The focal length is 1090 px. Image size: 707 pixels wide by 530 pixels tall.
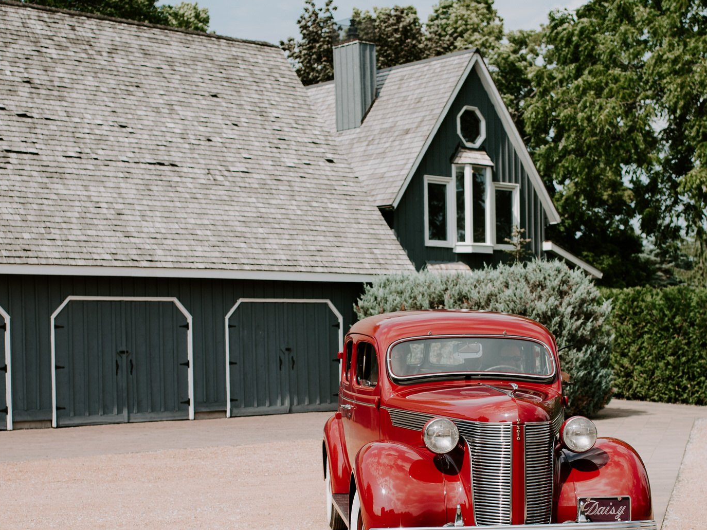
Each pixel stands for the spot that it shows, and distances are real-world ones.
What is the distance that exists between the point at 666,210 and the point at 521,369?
2666cm

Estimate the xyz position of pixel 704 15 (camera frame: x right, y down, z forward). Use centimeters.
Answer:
(968, -686, 3061)

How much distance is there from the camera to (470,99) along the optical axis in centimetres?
2774

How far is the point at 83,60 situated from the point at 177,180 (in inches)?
146

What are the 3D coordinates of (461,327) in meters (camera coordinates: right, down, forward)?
(0.85, 0.49, 8.62)

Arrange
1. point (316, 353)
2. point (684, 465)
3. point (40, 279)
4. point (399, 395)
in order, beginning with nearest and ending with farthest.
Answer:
point (399, 395)
point (684, 465)
point (40, 279)
point (316, 353)

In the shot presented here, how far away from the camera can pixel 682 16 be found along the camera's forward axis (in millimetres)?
30554

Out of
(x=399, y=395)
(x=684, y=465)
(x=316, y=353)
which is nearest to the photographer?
(x=399, y=395)

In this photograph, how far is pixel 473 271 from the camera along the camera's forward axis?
22.8 m

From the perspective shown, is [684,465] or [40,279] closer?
[684,465]

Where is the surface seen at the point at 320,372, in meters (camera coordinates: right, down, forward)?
(-0.70, 2.28, 22.98)

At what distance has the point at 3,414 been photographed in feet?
62.0

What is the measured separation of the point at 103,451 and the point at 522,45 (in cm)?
3434

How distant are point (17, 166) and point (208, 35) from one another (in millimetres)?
8183

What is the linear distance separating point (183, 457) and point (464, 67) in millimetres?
15336

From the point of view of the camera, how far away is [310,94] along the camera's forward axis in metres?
32.8

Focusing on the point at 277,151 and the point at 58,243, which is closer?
the point at 58,243

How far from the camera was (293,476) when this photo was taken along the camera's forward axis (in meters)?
13.1

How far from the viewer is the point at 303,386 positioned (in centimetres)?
2269

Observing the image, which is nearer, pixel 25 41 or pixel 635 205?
pixel 25 41

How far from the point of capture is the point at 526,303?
760 inches

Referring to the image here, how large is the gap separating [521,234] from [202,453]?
14.6 metres

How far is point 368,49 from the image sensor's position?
97.1 feet
